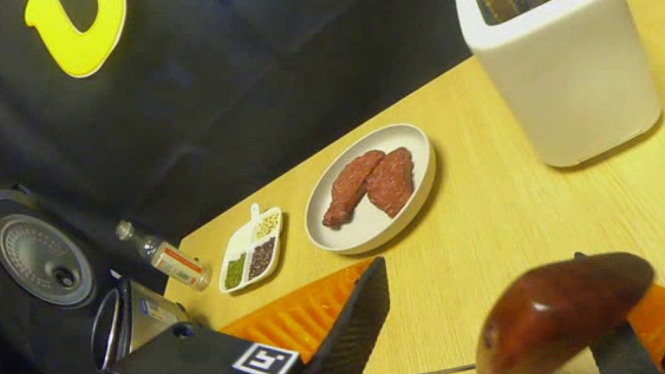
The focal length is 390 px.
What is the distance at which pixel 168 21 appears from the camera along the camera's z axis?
619 millimetres

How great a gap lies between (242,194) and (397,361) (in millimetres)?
617

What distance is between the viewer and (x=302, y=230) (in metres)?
0.560

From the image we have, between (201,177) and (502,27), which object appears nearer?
(502,27)

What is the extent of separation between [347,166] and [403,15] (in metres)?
0.312

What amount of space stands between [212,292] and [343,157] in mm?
394

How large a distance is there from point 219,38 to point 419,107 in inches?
15.70

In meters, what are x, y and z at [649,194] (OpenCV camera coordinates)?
(0.223, 0.019, 0.207)

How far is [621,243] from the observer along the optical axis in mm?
208

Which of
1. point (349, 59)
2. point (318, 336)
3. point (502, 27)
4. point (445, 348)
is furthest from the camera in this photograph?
point (349, 59)

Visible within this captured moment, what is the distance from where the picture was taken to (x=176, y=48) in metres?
0.651

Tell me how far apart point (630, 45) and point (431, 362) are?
313 millimetres

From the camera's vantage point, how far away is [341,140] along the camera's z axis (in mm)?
655

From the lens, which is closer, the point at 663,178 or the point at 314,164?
the point at 663,178

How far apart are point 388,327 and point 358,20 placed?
53.3cm

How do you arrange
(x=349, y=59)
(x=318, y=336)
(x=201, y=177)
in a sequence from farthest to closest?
(x=201, y=177), (x=349, y=59), (x=318, y=336)

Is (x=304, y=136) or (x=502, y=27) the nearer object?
(x=502, y=27)

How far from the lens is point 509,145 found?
1.154ft

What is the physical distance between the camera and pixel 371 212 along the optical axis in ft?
1.487

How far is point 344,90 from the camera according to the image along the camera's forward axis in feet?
2.220

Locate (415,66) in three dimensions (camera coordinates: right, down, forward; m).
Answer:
(0.142, -0.243, 0.637)

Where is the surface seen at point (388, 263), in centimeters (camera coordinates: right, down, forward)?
(5.2, 9.0, 38.6)

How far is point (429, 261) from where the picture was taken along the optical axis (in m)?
0.345
